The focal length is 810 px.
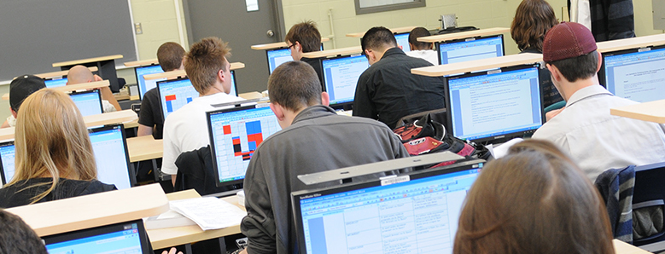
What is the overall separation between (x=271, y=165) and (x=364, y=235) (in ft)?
2.14

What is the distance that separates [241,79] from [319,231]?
742 cm

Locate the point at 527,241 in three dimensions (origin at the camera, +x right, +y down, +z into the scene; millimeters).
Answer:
(211, 124, 857)

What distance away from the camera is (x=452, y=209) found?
1805mm

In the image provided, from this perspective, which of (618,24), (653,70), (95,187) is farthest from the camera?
(618,24)

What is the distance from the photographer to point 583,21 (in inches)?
190

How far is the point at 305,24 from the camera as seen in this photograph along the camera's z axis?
6.30 m

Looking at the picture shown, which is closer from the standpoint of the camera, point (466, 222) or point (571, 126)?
point (466, 222)

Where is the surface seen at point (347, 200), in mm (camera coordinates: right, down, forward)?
(32, 158, 1738)

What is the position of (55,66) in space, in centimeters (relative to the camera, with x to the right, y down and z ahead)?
(-262, -57, 806)

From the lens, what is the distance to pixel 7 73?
818cm

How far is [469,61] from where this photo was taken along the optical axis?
3743 millimetres

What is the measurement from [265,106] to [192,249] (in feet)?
2.44

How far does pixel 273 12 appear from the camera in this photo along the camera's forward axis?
9.09 m

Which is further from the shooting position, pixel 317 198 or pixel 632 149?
pixel 632 149

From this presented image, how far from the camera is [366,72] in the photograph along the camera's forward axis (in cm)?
462

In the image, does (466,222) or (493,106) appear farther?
(493,106)

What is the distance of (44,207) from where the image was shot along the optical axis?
1828 millimetres

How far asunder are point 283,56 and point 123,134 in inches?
130

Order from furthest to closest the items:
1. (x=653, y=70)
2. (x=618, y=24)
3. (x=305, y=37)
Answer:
1. (x=305, y=37)
2. (x=618, y=24)
3. (x=653, y=70)

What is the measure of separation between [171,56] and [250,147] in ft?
8.73

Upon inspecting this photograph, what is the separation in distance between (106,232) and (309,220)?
1.35 feet

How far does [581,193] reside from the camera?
0.86 m
